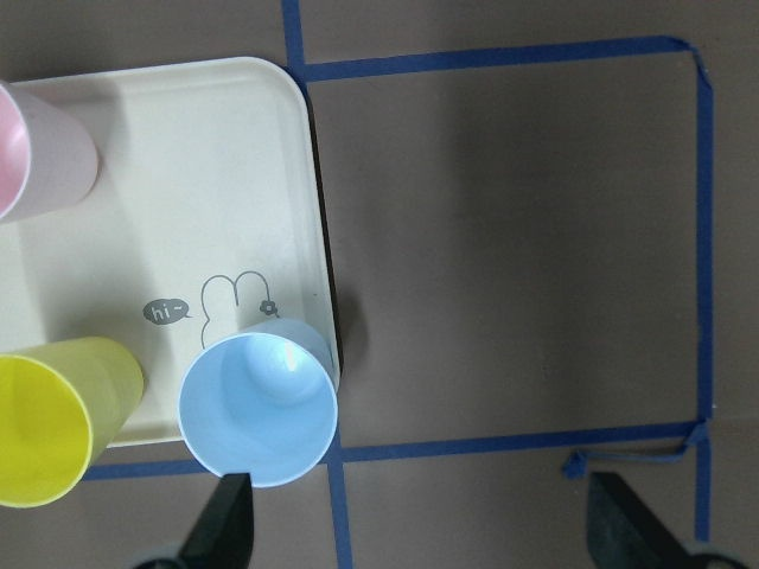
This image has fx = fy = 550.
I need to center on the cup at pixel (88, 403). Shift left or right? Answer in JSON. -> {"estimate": "left"}
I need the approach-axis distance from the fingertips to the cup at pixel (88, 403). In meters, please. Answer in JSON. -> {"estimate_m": 0.102}
